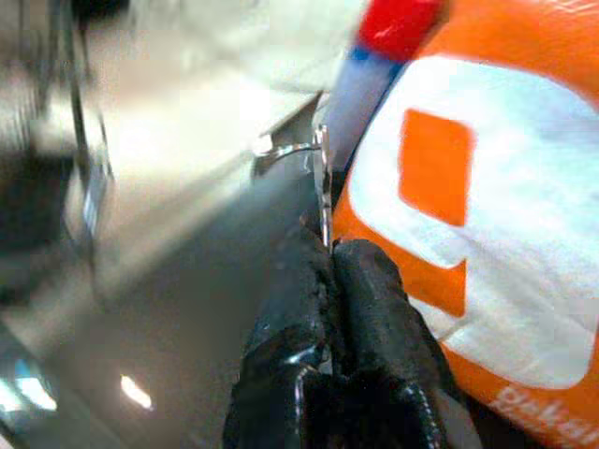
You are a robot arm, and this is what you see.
the surface at (x=354, y=186) depth = 27 centimeters.
the surface at (x=591, y=47) distance to camera = 16 centimeters.
camera range to the surface at (x=588, y=121) = 16 centimeters.
nearer to lens (the surface at (x=284, y=283) / the surface at (x=505, y=60)) = The surface at (x=284, y=283).
